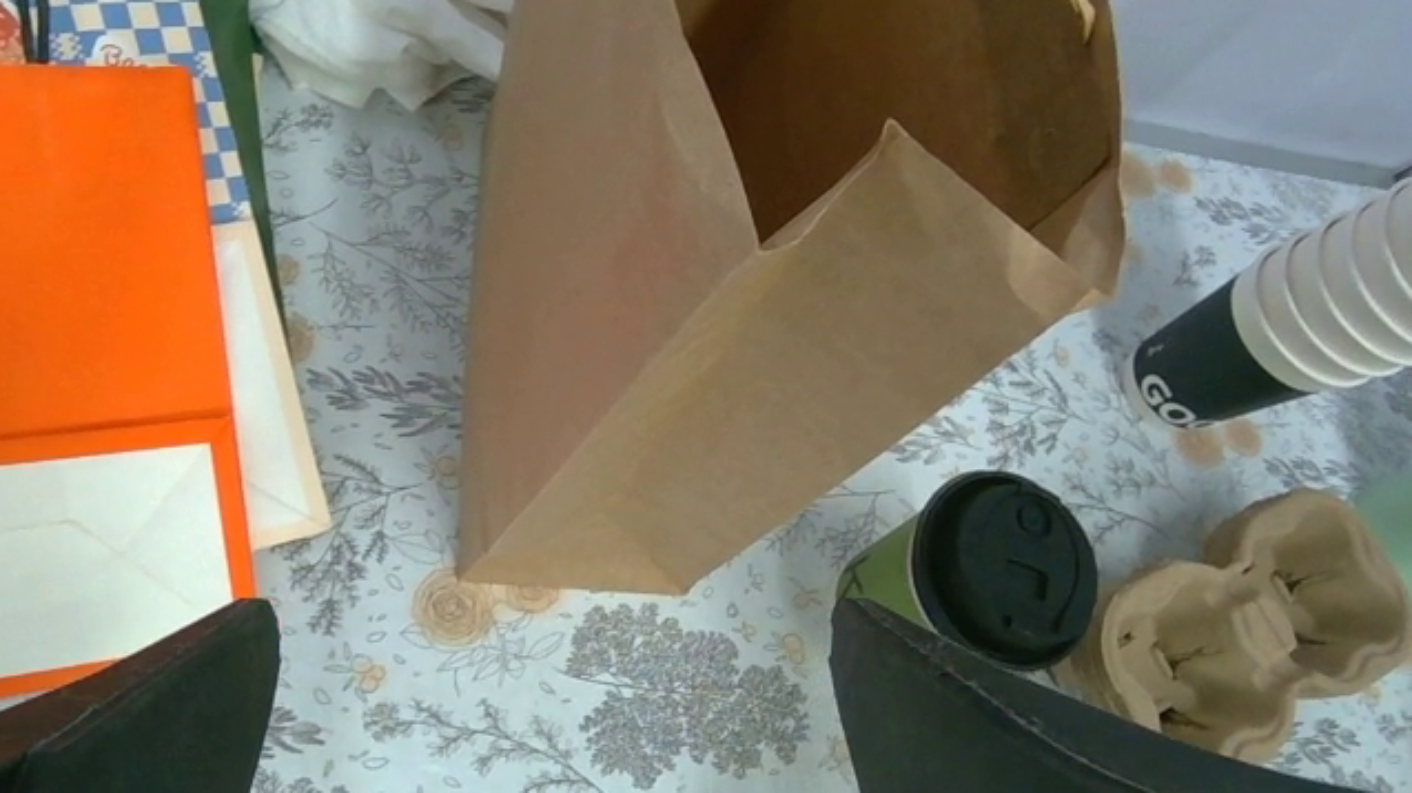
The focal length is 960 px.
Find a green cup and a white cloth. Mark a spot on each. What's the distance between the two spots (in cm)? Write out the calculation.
Green cup: pixel (980, 572), depth ~ 39.9 cm
White cloth: pixel (382, 14), depth ~ 49.9 cm
Gap in the image plane ~ 39.4 cm
Depth gap = 49.9 - 39.9 = 10.0 cm
Total distance = sqrt(gap in the image plane**2 + depth gap**2) = sqrt(39.4**2 + 10.0**2) = 40.6 cm
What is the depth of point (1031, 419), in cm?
58.9
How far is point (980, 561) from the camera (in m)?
0.40
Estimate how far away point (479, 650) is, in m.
0.46
